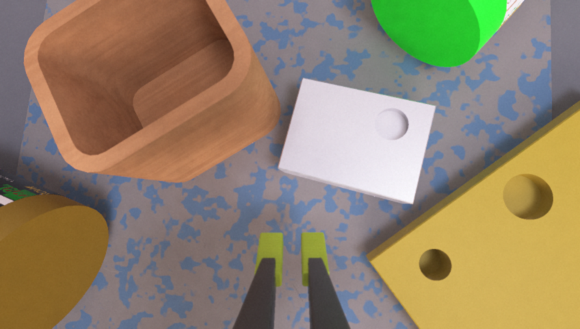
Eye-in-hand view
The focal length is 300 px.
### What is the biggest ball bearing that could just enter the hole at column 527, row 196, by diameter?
2.0 cm

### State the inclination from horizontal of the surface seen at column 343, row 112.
0 degrees

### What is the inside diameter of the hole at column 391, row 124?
1.5 cm

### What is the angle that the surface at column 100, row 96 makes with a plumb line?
0 degrees

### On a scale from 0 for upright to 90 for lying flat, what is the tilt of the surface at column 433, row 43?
0 degrees

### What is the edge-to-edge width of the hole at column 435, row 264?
1.4 cm

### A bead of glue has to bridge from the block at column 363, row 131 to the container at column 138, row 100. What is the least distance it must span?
1.1 cm

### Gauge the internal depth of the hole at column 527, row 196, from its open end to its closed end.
0.8 cm

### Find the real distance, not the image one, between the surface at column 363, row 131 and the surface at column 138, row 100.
12.7 cm

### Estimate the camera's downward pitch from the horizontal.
80 degrees

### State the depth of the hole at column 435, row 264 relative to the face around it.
1.3 cm

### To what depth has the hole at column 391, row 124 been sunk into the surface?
0.5 cm

